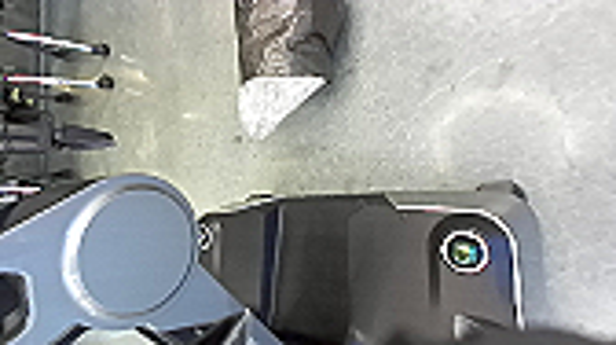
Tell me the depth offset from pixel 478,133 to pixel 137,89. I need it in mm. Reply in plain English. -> By about 754 millimeters.
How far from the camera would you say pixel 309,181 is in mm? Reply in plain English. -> I'd say 890 millimeters.
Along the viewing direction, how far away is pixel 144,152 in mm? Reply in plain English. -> I'd say 1389 millimeters.
